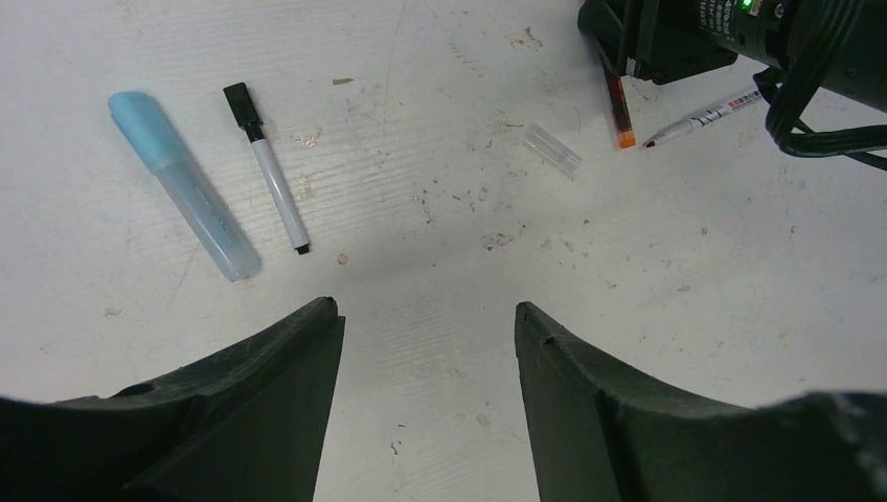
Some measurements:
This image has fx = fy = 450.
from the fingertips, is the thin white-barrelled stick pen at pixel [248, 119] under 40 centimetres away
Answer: Yep.
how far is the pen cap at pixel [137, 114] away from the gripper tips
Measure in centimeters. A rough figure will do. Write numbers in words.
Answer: Twenty-one centimetres.
